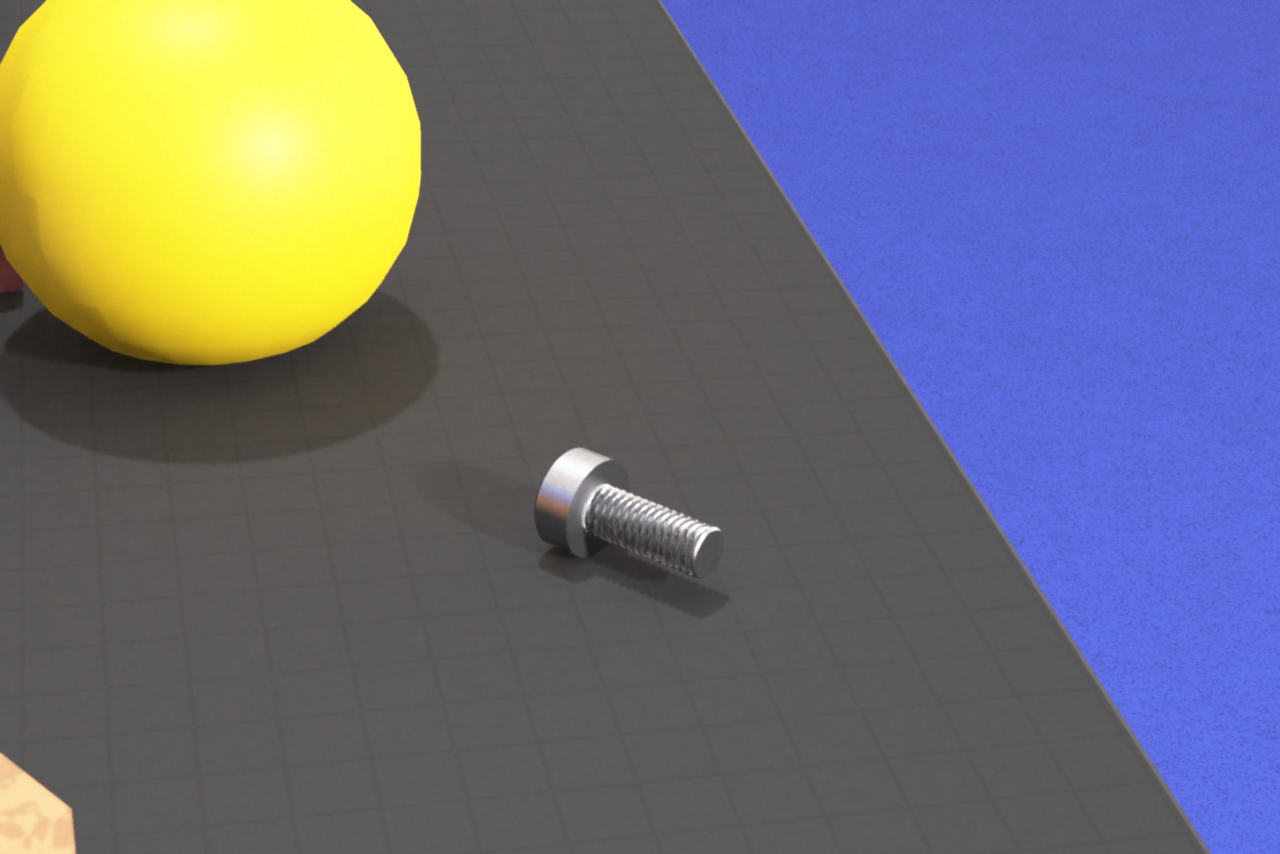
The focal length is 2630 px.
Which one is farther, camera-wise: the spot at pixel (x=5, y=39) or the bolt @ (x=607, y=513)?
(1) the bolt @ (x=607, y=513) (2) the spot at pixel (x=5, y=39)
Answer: 2
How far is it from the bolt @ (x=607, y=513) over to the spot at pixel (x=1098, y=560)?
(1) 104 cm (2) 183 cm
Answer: 2
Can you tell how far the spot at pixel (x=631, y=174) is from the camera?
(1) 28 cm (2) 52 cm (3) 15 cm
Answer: 2
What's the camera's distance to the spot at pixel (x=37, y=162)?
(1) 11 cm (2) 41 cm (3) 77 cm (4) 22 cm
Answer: 2
